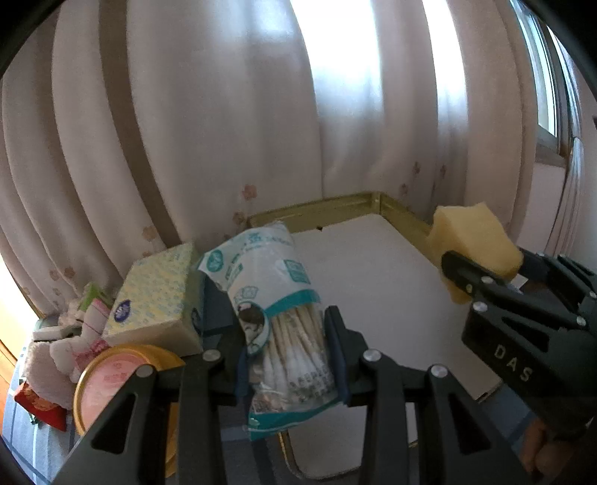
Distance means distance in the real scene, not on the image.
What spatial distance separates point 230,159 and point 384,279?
0.212 meters

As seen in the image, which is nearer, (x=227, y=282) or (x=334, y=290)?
(x=227, y=282)

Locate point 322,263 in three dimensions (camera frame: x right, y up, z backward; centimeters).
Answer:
(3.4, -1.0, -26.2)

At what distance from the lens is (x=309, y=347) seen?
9.0 cm

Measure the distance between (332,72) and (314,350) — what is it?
0.268 meters

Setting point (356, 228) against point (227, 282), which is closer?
point (227, 282)

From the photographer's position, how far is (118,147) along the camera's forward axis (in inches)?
6.66

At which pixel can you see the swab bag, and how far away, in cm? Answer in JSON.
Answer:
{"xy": [276, 317], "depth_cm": 9.3}

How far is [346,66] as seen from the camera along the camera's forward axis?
7.48 inches

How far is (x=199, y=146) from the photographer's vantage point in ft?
0.693

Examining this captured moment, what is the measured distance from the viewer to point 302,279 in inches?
4.34

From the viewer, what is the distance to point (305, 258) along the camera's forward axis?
0.899ft

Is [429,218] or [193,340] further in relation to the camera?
[429,218]

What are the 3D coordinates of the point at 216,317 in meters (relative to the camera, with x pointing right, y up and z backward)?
(-0.079, -0.066, -0.224)

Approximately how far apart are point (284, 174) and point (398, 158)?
6.20 inches

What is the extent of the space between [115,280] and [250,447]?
29.4cm

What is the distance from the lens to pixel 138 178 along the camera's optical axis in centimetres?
20.6

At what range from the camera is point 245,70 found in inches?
6.75
